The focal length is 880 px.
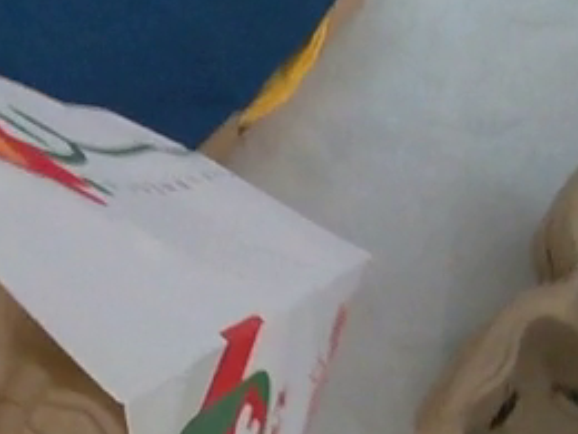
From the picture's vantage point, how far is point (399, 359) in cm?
45.6

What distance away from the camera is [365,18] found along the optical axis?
1.784 ft

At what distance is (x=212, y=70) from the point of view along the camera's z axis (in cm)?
46.8

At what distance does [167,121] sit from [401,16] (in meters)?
0.178

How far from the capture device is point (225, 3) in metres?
0.487

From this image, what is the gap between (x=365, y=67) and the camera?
528mm

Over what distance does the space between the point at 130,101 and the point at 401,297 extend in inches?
6.85

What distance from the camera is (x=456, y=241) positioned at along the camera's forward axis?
48.9 centimetres

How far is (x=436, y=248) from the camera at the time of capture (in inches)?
19.11

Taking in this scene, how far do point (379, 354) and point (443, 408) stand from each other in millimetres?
92

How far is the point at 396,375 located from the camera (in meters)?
0.452

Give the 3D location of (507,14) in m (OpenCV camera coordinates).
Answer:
(0.129, -0.122, 0.561)

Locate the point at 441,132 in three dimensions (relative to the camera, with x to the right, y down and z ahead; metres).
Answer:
(0.084, -0.047, 0.517)

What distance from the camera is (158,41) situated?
1.546ft

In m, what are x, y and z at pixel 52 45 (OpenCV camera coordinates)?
(-0.127, -0.092, 0.459)
